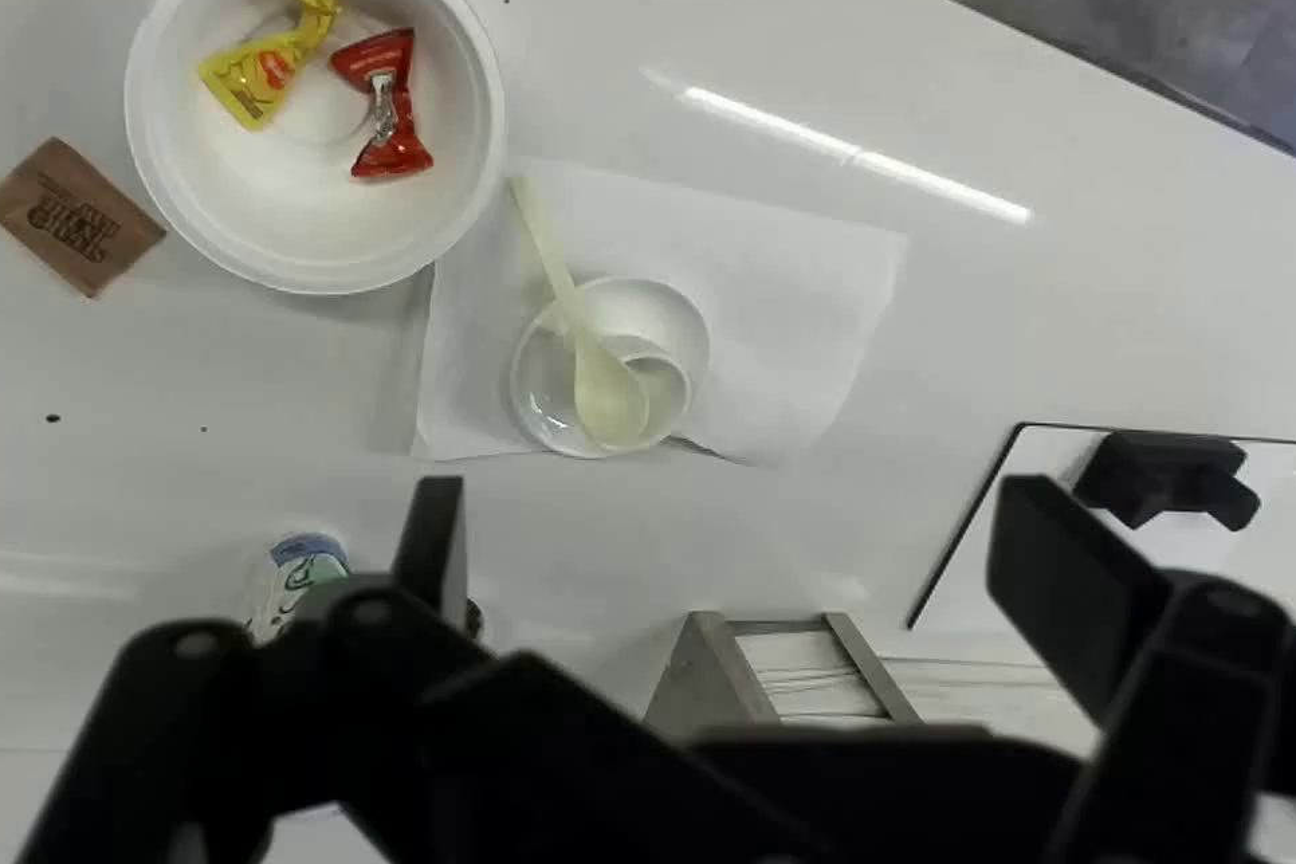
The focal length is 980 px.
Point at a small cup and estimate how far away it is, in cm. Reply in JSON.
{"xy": [674, 392], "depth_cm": 53.0}
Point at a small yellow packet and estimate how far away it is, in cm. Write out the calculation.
Position in the image: (270, 66)
Endpoints: (221, 103), (340, 1)
Size in the image = sqrt((340 - 221)^2 + (103 - 1)^2) = 157 px
Real size: about 6.8 cm
Depth = focal length * real size / size in the image = 980 * 6.8 / 157 = 42.4 cm
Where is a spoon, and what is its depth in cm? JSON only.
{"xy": [558, 274], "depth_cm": 50.0}
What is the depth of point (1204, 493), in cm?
72.5
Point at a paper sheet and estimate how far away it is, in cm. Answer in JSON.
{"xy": [797, 301], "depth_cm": 58.7}
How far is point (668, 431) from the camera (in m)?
0.54
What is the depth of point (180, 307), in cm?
49.3
